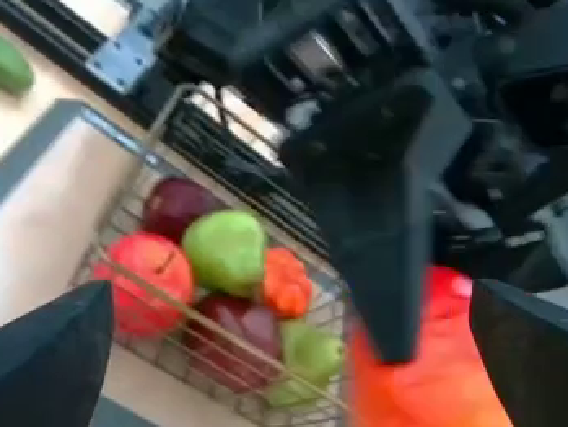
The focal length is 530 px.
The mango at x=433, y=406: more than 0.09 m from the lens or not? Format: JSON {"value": true}
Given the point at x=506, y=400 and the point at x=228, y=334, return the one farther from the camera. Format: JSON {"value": "point at x=228, y=334"}
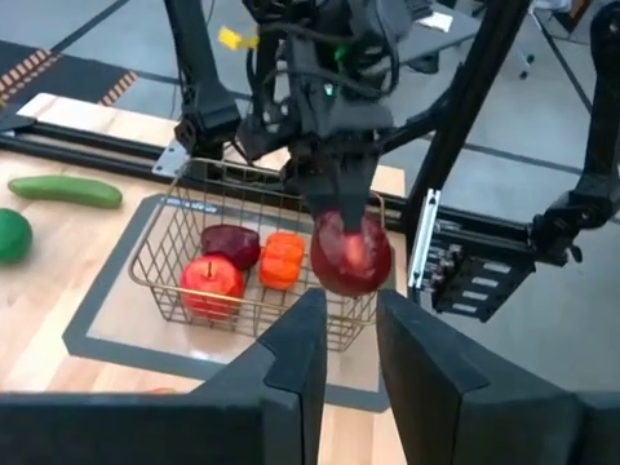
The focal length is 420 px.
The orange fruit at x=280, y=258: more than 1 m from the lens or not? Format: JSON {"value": false}
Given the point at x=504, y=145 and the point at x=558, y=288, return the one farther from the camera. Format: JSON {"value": "point at x=504, y=145"}
